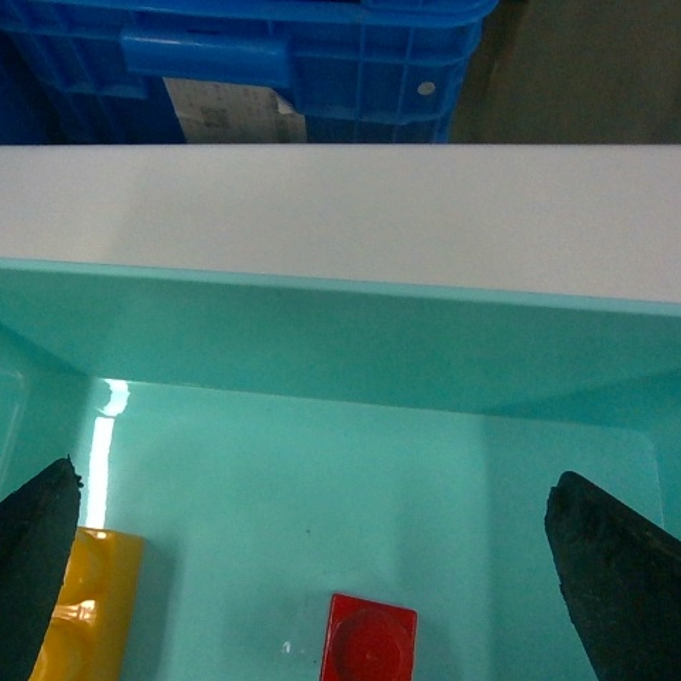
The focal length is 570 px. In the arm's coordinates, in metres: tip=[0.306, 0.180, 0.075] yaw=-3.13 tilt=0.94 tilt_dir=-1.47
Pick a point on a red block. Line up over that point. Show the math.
Red block: pixel (371, 634)
Where the gripper would land: (325, 550)
Gap right in the image ≈ 0.014 m
Gap up in the image ≈ -0.029 m
Image right, in the arm's axes = (cos(yaw), sin(yaw)) = (cos(-3.13), sin(-3.13)) = (-1.000, -0.012)
Image up, in the arm's axes = (-sin(yaw), cos(yaw)) = (0.012, -1.000)
Move = gap right × image right + gap up × image up = 0.014 × (-1.000, -0.012) + (-0.029) × (0.012, -1.000) = (-0.014, 0.029) m
Goal = tip + move = (0.306, 0.180) + (-0.014, 0.029) = (0.292, 0.209) m
Distance to move = √((-0.014)² + 0.029²) = 0.032 m
Already lined up (within 0.02 m)? 0.032 ≥ 0.02, so no
